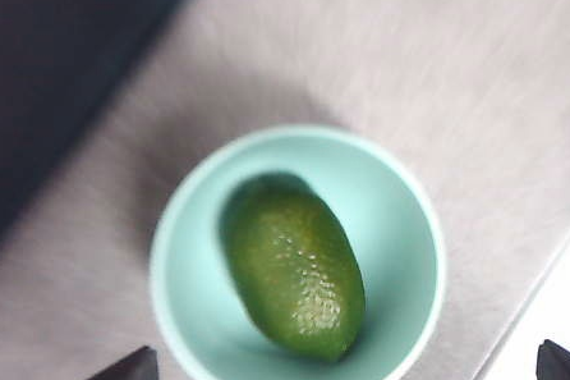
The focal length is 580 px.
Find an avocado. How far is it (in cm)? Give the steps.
Location: (294, 275)
Edge pixels: (254, 180), (336, 360)
Size in pixels = √((336 − 254)² + (360 − 180)²) = 198 px
Physical size ≈ 8.8 cm
Distance = focal length × physical size / size in pixels = 580 × 8.8 / 198 = 25.8 cm
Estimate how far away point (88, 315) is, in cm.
27.6
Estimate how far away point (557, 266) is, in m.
0.31
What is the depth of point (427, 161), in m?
0.30
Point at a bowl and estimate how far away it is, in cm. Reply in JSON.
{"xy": [385, 211], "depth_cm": 26.7}
